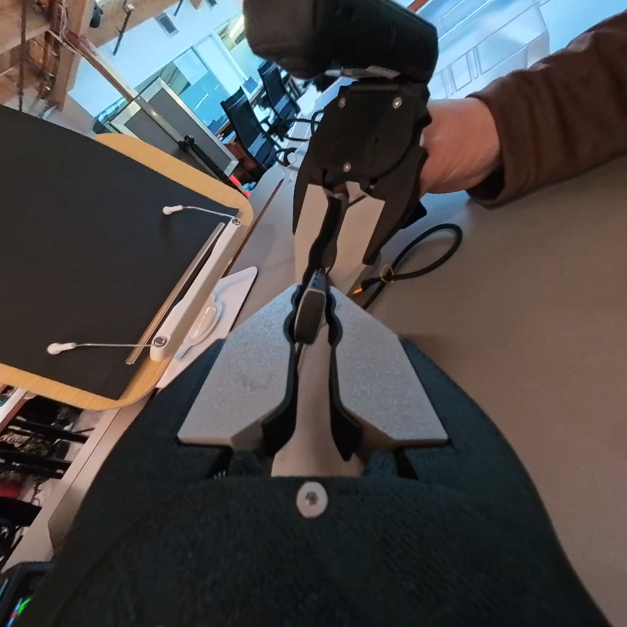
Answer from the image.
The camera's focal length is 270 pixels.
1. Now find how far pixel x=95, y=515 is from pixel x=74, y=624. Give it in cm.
Around 1.7 cm.
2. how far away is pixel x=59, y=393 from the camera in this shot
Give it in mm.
Around 247 mm.
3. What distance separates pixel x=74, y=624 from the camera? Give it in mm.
Around 37 mm.
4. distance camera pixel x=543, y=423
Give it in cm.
Around 13.7 cm.
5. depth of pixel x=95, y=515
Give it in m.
Around 0.051 m.
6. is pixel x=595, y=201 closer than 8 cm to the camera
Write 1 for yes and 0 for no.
0
